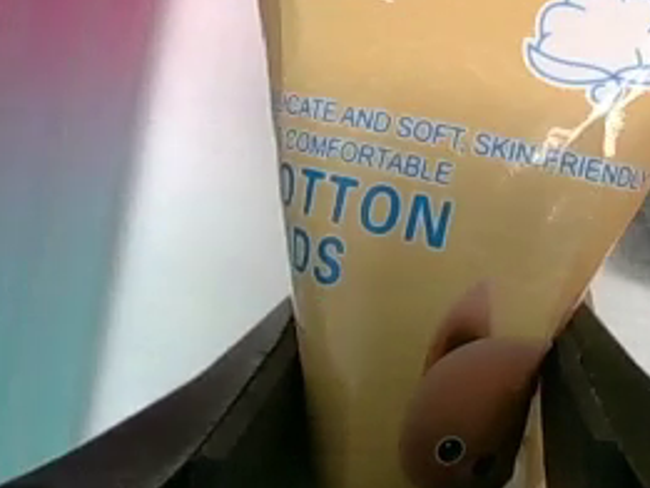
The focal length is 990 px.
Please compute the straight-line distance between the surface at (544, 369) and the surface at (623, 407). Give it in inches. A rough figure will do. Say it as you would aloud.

One inch.

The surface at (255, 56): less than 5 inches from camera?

No.

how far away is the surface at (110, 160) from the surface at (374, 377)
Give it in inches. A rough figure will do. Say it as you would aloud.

Six inches.

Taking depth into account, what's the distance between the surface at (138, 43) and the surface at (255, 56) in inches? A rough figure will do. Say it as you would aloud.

One inch.

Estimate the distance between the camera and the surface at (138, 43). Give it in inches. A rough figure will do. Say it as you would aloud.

Ten inches.

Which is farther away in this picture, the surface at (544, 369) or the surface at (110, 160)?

The surface at (110, 160).

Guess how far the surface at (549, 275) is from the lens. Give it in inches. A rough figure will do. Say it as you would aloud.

Four inches.

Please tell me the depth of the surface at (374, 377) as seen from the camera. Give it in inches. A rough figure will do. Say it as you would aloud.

Five inches.

